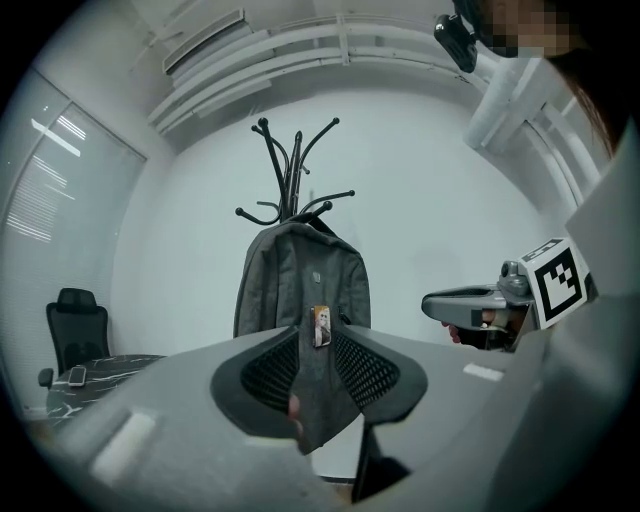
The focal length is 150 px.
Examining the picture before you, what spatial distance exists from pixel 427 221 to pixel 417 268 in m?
0.22

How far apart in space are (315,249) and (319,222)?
0.08 metres

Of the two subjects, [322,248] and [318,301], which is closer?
[318,301]

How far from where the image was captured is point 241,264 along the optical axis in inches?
26.48

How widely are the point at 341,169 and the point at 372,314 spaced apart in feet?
2.27

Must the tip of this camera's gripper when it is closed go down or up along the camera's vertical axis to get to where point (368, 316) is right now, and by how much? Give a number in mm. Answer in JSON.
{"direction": "down", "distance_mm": 95}

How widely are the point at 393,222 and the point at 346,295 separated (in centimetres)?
42.5

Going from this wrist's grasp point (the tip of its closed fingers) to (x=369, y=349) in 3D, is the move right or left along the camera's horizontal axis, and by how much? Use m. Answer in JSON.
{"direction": "right", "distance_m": 0.020}

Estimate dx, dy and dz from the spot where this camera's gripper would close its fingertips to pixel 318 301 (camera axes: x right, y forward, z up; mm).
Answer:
(-10, 173, -38)

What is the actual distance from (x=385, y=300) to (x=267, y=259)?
1.593 feet

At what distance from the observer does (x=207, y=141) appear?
1.11 metres

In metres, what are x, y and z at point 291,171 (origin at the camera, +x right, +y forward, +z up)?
(-0.086, 0.426, 0.256)

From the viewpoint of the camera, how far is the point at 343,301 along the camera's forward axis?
0.34 meters

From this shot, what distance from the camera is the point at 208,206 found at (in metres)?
0.82

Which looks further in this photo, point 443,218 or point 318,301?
point 443,218

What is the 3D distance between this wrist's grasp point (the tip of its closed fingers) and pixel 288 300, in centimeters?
13.3

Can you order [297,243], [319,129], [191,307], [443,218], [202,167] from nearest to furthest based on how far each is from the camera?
[297,243] → [443,218] → [191,307] → [319,129] → [202,167]

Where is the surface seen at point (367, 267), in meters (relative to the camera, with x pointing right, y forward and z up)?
(0.188, 0.571, -0.052)

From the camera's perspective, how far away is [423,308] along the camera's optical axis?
0.16 metres

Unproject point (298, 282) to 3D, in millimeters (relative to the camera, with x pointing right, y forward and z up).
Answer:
(-36, 257, -49)

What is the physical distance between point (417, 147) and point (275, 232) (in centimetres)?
96.1

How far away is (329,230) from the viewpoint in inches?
14.76

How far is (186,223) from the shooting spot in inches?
33.07

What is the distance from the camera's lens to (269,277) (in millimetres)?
212

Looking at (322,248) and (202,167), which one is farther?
(202,167)

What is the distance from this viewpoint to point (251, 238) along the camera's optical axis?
27.42 inches

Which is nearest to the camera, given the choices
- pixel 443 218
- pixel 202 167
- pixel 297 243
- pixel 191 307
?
pixel 297 243
